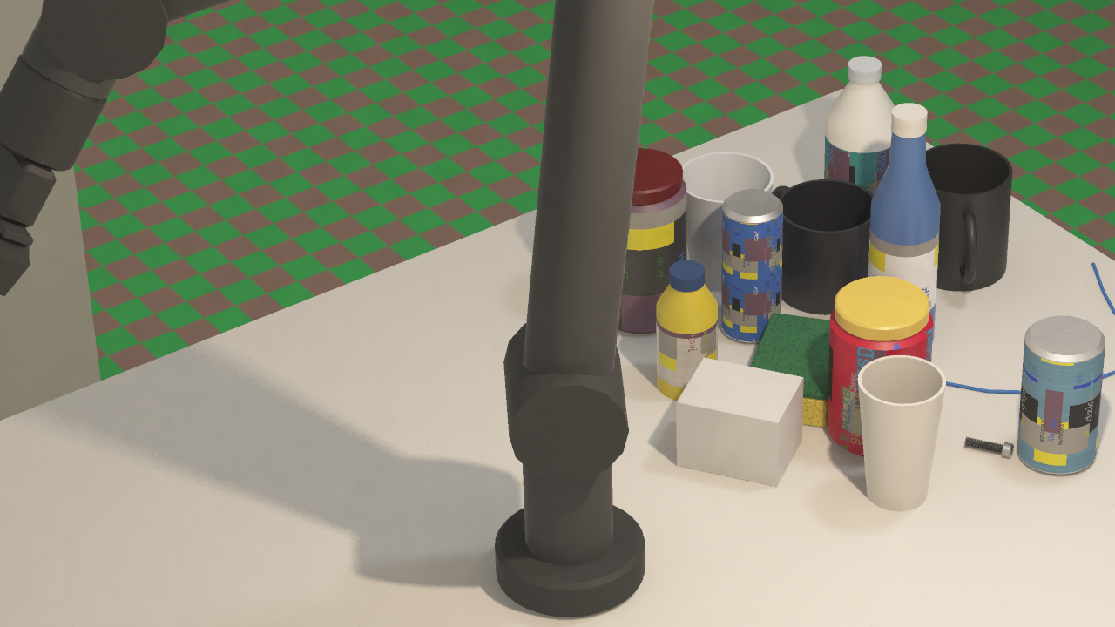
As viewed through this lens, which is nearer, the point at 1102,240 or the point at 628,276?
the point at 628,276

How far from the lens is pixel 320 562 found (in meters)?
2.633

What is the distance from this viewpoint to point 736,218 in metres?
2.804

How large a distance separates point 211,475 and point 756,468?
46.0 centimetres

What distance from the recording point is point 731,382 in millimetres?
2711

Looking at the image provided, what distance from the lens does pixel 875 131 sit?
2923mm

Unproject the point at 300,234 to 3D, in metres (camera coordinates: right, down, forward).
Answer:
(-0.342, -0.105, 4.295)

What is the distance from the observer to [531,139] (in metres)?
4.481

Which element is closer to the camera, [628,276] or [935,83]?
[628,276]

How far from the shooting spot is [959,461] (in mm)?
2724

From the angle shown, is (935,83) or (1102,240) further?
(935,83)

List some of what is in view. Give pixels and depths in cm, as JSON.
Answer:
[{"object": "bolt", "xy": [990, 446], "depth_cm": 272.7}, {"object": "can", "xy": [751, 263], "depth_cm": 282.3}]

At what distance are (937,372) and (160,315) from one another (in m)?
1.716

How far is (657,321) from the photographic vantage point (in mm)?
2784

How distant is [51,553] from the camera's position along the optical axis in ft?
8.700

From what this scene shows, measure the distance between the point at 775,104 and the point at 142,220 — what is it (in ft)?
2.964

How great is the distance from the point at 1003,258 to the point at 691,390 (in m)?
0.395

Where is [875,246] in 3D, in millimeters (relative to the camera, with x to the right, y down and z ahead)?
(276, -58, 2811)
